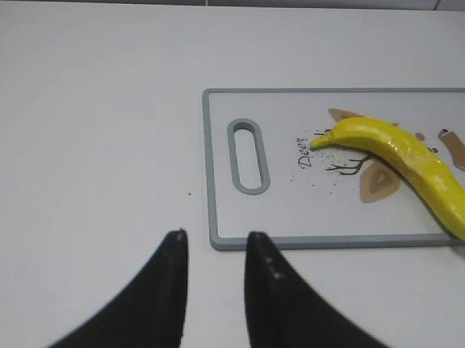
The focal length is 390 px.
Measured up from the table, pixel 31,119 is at 0 cm.
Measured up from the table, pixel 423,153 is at 4 cm.
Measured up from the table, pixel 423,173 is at 3 cm.
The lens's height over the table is 34 cm.
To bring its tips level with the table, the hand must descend 23 cm.
